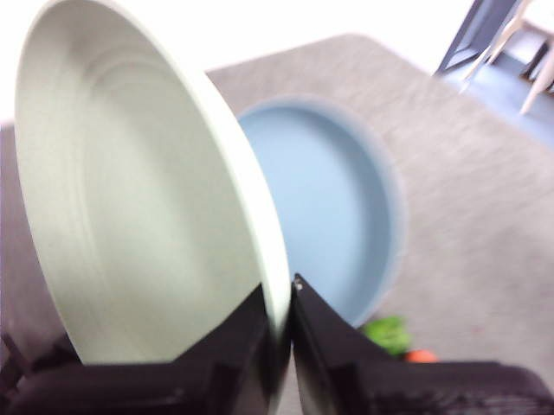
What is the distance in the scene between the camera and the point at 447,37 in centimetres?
127.9

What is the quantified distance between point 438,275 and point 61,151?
39.9cm

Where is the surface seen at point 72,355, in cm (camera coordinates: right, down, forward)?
(-17.1, 12.0, 32.0)

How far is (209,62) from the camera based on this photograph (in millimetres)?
637

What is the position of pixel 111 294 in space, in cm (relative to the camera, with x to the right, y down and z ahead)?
(-9.5, 4.8, 21.7)

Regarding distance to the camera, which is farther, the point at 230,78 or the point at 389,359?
the point at 230,78

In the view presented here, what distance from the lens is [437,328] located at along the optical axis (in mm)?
409

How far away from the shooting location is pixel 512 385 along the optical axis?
53 millimetres

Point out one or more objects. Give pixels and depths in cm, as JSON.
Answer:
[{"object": "blue plate", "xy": [338, 234], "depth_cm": 31.8}]

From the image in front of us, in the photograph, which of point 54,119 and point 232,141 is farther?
point 54,119

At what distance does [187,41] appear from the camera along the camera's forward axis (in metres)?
0.583

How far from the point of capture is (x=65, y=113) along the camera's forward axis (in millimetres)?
194

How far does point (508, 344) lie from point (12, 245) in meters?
0.514

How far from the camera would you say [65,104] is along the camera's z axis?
0.191 meters

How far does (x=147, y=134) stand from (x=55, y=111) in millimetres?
61

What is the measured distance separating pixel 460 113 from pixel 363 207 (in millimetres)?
501

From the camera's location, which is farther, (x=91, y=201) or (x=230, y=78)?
(x=230, y=78)

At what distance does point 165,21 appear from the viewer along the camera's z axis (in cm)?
54.0
